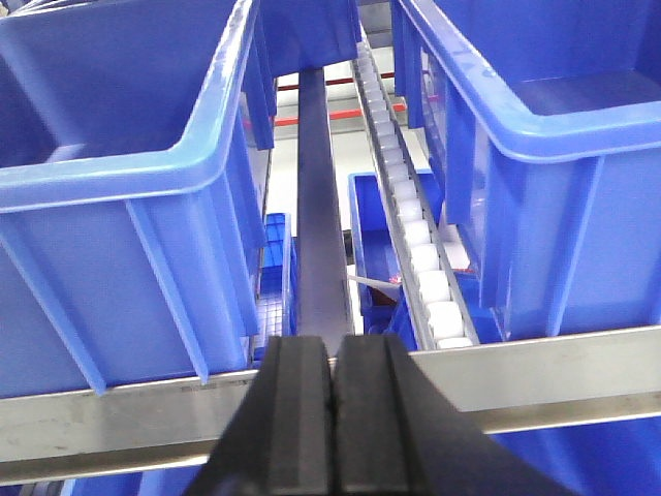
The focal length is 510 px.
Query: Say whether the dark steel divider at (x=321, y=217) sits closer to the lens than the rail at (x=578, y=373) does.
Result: No
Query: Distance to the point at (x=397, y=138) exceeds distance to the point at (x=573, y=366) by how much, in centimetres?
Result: The depth gap between the point at (x=573, y=366) and the farther point at (x=397, y=138) is 28.0 cm.
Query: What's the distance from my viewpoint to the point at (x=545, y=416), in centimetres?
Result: The z-distance from the camera to the point at (x=545, y=416) is 34.2 cm.
